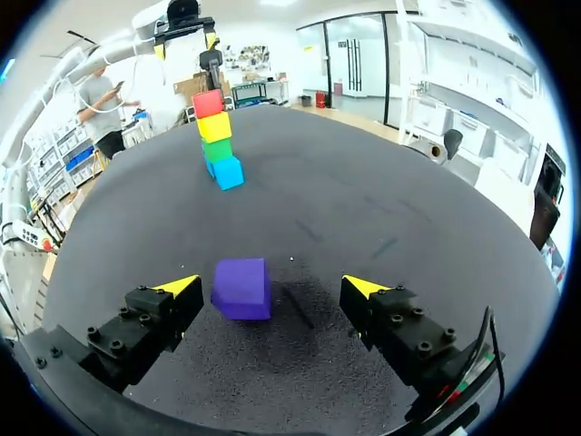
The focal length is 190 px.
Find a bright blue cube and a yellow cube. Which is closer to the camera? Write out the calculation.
Bright blue cube: pixel (229, 168), depth ≈ 22.2 cm
Yellow cube: pixel (214, 127), depth ≈ 19.8 cm
Comparison: 19.8 < 22.2
Closer to the camera: yellow cube
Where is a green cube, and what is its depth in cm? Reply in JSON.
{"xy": [219, 150], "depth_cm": 21.5}
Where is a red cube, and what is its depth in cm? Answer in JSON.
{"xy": [209, 104], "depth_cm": 19.1}
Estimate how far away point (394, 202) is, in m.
0.18
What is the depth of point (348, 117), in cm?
328.7
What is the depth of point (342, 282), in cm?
10.2
